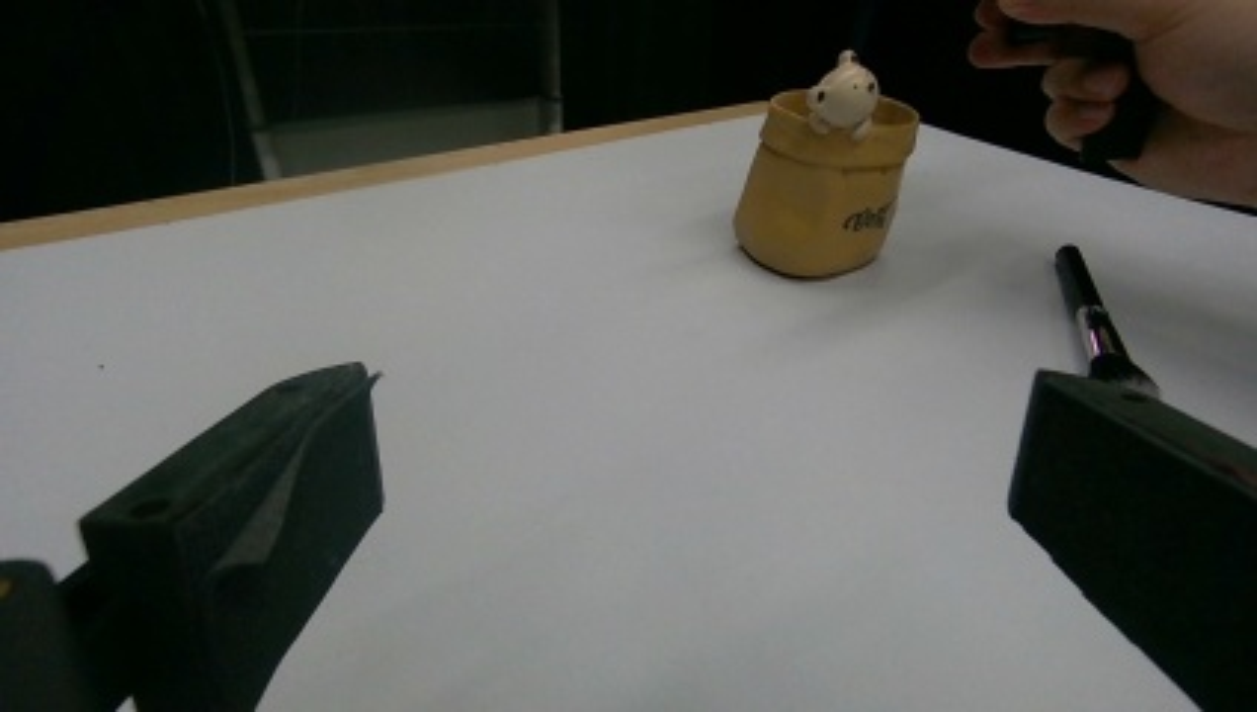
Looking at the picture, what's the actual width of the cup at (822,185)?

7.5 centimetres

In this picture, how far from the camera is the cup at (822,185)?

30.7 centimetres

